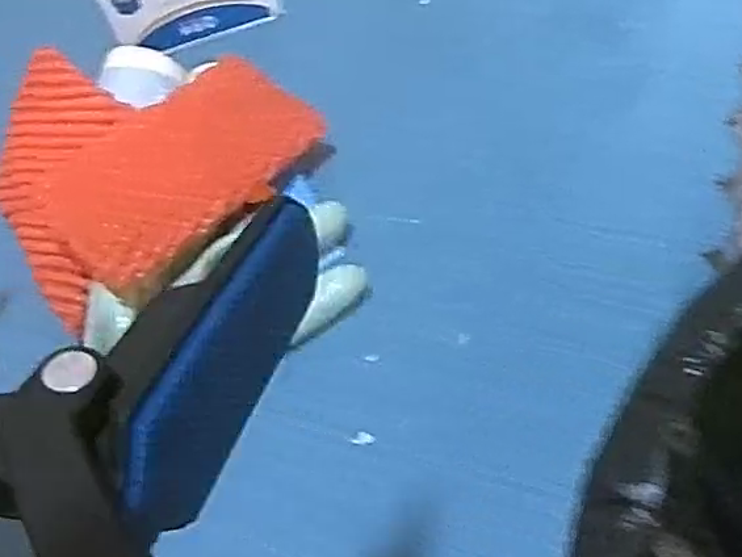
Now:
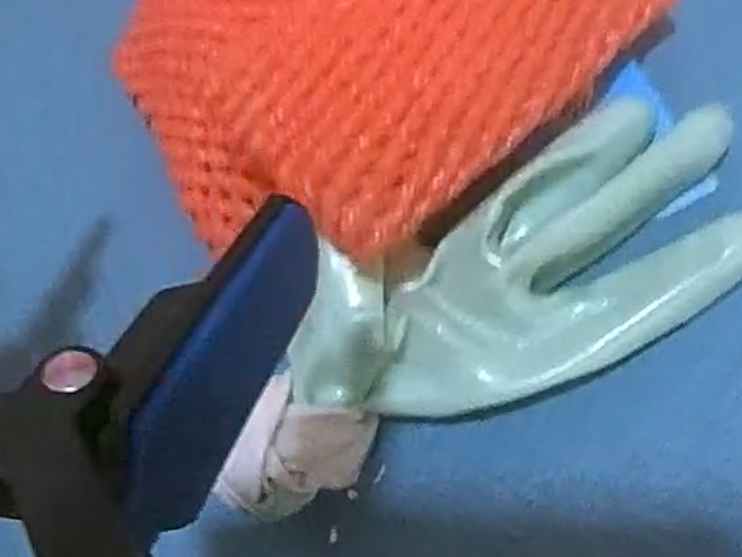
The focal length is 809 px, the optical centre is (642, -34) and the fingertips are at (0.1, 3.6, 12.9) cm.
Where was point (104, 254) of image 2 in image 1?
out of view
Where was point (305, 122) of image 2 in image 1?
[91, 219]
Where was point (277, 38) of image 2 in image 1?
[82, 170]
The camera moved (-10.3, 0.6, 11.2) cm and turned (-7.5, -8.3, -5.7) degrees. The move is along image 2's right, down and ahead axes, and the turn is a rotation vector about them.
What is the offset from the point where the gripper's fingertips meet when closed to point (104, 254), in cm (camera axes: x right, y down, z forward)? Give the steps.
Match in image 1: out of view, so can't triangulate
Depth by eye ~ 20.0 cm
Right of the camera ~ -16.9 cm
Down from the camera ~ 9.0 cm
From the fingertips = (right, down, depth) - fingertips = (-16.9, 9.0, 20.0) - (0.1, 3.6, 12.9) = (-17.0, 5.4, 7.1) cm
Would closing now pinch that exact spot? no
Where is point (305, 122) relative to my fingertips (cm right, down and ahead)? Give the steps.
Match in image 1: (91, 219)
Lens distortion: too large to triangulate
Depth by eye ~ 16.8 cm
Right of the camera ~ -7.6 cm
Down from the camera ~ 3.5 cm
From the fingertips = (right, down, depth) - fingertips = (-7.6, 3.5, 16.8) - (0.1, 3.6, 12.9) = (-7.7, -0.1, 3.9) cm
Would closing now pinch that exact spot? no
